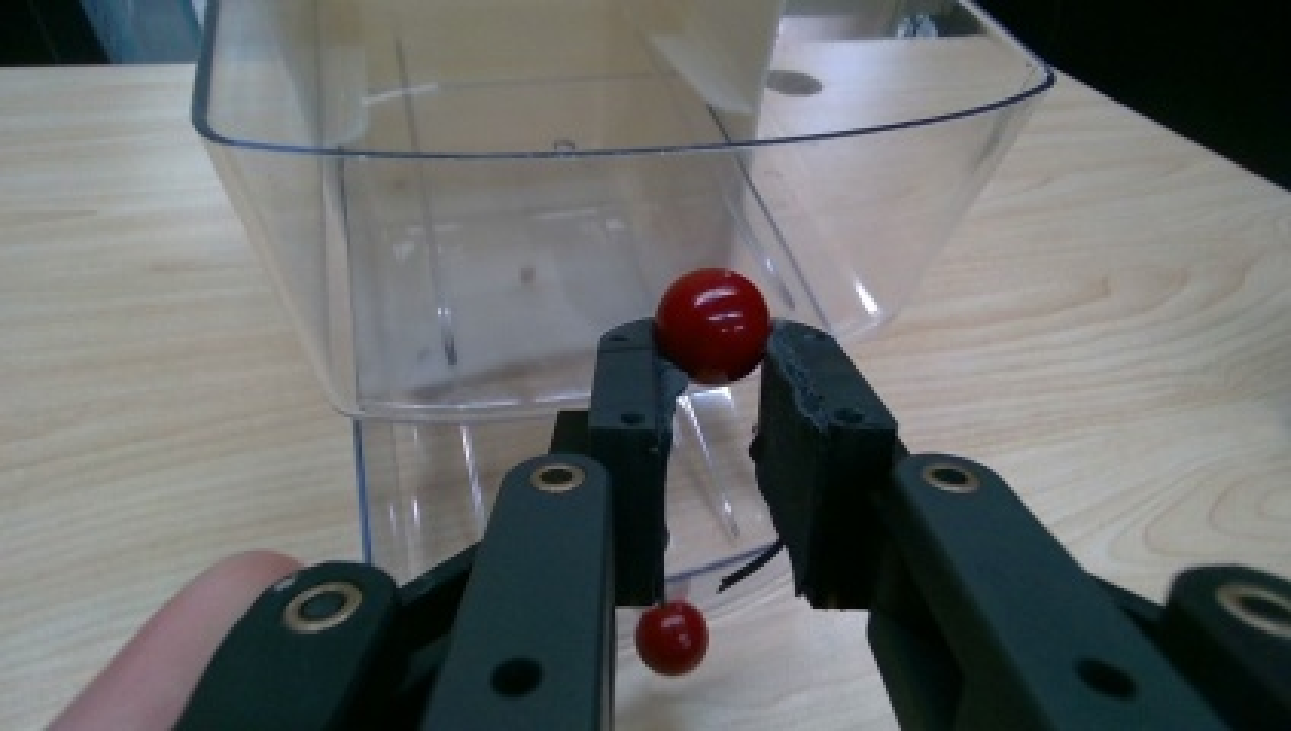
Prompt: Width of the red ball please. Measure in centimeters.
Response: The red ball has a width of 1.9 centimetres.

